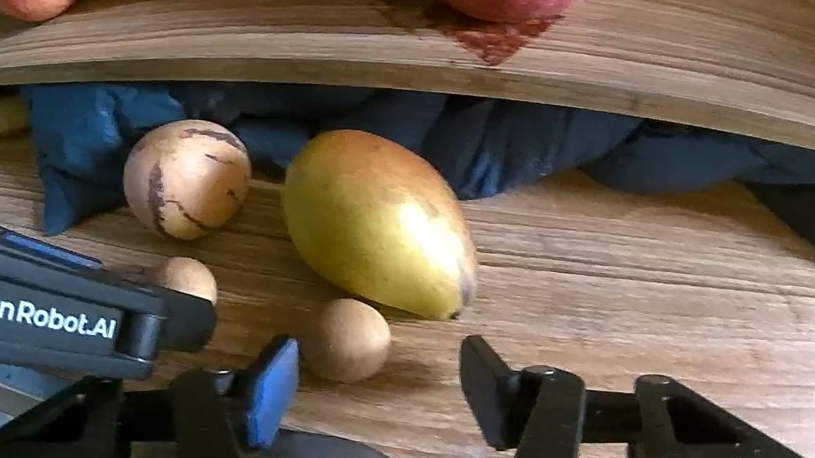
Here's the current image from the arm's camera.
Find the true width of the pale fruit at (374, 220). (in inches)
2.6 inches
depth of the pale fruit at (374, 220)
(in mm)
156 millimetres
